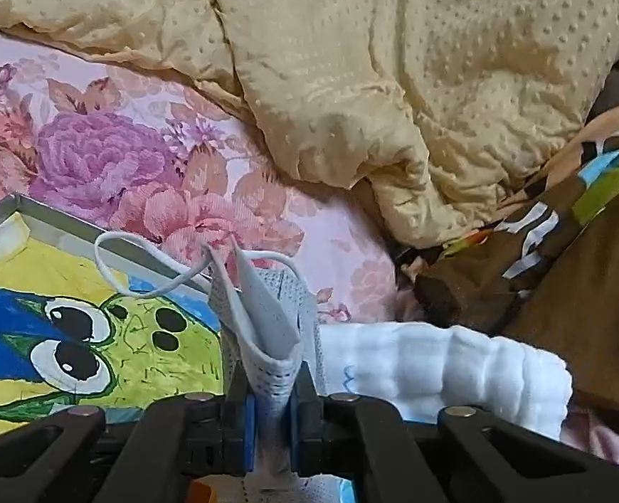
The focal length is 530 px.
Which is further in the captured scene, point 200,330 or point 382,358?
point 200,330

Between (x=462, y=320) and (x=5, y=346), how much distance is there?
0.382m

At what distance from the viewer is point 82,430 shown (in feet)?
0.274

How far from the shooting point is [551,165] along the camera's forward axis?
0.542 meters

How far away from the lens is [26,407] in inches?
10.65

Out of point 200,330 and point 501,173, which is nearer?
point 200,330

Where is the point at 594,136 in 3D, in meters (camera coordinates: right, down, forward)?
(0.321, -0.127, 0.525)

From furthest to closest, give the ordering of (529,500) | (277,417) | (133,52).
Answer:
(133,52) → (277,417) → (529,500)

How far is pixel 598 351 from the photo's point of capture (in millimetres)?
381

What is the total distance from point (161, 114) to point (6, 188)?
0.546 ft

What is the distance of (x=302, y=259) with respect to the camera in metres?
0.504

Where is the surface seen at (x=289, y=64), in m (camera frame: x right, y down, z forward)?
(-0.018, -0.189, 0.515)

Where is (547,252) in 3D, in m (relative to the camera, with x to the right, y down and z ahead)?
(0.225, 0.001, 0.467)

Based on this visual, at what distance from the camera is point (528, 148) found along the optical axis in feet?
1.779

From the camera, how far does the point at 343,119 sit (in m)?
0.473

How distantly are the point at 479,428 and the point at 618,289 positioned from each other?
382mm

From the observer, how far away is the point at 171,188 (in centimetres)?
45.5

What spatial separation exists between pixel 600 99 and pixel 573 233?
0.209m

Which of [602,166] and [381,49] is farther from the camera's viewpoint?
[381,49]

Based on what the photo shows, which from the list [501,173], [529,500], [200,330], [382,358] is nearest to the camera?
[529,500]

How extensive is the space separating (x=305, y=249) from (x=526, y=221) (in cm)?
21.6

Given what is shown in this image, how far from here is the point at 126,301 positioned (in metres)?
0.391

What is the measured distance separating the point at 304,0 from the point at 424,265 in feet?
1.199
